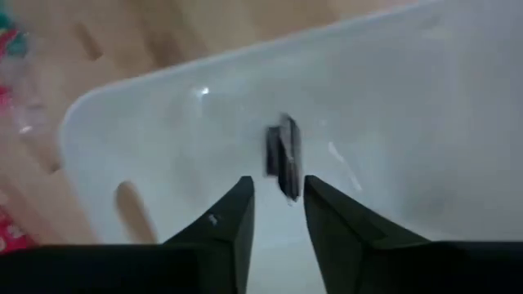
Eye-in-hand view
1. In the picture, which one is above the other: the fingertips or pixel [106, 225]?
the fingertips
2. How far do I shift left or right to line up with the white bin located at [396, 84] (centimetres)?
7.2cm right
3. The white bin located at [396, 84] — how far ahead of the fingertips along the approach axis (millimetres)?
68mm
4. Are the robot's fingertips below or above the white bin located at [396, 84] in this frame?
below
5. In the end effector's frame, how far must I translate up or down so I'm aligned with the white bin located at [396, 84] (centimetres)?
3.4cm up
